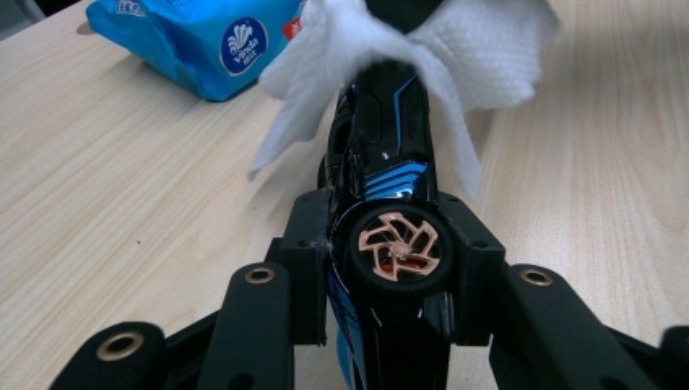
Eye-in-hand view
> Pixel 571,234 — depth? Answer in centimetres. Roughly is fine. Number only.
14
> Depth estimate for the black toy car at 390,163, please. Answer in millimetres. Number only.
96
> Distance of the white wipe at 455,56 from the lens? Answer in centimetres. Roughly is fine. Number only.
11
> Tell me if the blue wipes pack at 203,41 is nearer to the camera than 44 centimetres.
yes
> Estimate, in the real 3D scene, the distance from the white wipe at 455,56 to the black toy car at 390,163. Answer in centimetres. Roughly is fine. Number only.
5
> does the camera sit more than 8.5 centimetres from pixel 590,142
yes
